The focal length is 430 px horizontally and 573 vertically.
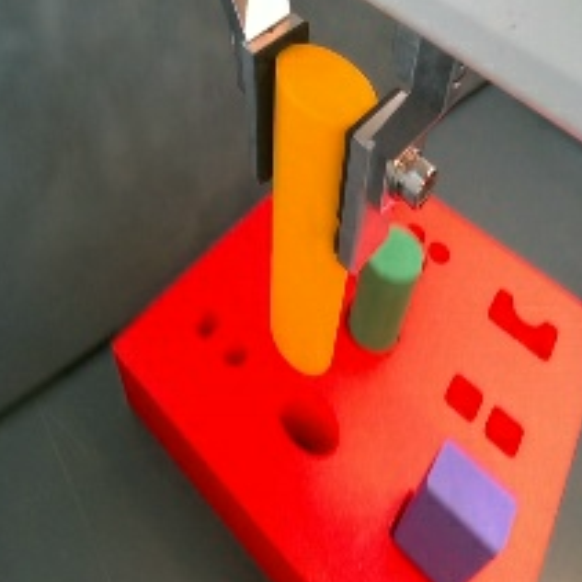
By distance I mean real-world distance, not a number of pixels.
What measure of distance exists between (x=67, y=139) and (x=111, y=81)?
44 mm

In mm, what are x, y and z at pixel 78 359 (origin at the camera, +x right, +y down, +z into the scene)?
(-148, 36, 299)

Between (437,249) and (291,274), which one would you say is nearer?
(291,274)

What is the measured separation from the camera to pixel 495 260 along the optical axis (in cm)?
31.2

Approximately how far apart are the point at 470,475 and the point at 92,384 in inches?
9.37

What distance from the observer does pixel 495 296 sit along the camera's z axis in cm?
30.1

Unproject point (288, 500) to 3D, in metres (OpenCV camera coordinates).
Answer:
(-0.001, 0.078, 0.214)

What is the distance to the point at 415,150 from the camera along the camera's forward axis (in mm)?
109

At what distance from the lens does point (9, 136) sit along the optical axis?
0.266 metres

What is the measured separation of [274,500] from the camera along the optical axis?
0.700ft

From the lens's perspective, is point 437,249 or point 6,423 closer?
point 6,423

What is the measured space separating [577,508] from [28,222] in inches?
14.88

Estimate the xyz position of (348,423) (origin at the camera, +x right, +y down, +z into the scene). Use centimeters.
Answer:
(3.2, 5.5, 23.8)

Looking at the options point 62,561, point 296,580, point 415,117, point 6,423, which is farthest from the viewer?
point 6,423

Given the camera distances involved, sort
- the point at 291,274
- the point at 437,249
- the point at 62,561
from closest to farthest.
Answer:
1. the point at 291,274
2. the point at 62,561
3. the point at 437,249

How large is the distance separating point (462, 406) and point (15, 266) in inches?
11.33

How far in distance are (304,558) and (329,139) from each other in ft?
0.493

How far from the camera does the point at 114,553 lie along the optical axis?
0.241 meters

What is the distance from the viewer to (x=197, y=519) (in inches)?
9.97

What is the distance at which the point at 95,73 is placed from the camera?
11.51 inches

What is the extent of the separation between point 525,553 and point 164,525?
0.193 meters

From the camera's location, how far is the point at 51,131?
0.913ft

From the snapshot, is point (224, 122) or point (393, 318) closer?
point (393, 318)
